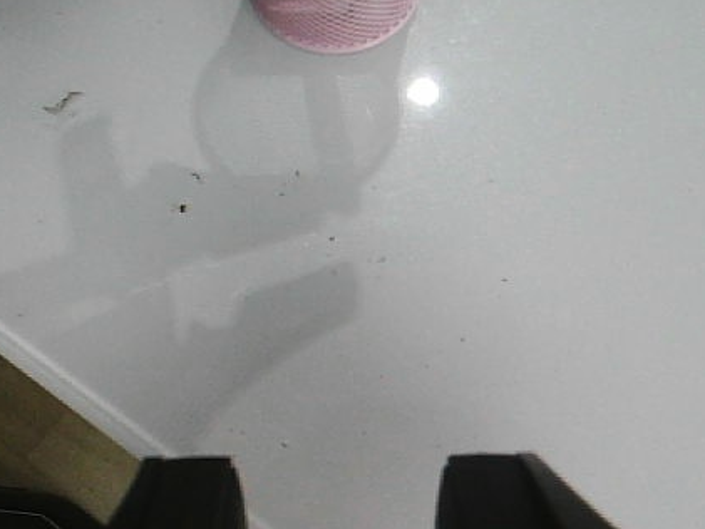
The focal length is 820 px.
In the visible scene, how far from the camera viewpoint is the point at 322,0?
35.1 cm

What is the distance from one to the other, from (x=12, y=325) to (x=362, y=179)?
157mm

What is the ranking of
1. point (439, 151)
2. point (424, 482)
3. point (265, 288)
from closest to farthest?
point (424, 482), point (265, 288), point (439, 151)

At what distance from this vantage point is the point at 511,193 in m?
0.352

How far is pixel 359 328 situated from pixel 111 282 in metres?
0.104

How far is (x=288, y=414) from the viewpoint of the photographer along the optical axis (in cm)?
31.7

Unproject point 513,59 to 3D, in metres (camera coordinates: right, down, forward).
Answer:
(0.072, -0.092, 0.376)

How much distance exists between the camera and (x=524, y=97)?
0.369 meters

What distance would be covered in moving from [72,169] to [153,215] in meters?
0.042

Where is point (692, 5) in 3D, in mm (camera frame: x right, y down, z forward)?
(155, -118, 386)

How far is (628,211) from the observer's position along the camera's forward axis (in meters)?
0.349

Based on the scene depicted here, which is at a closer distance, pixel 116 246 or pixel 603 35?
pixel 116 246

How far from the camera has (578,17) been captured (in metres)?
0.384

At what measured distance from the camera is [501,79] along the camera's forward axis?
0.372 metres

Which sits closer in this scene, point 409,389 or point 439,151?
point 409,389

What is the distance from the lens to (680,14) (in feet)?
1.262

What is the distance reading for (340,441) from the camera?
0.313 m

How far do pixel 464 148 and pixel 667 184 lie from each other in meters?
0.086

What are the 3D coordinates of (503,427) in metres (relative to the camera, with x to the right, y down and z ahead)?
(0.058, 0.063, 0.316)

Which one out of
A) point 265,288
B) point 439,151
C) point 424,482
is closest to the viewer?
point 424,482

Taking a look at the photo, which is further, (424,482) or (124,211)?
(124,211)

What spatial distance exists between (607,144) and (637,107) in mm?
23
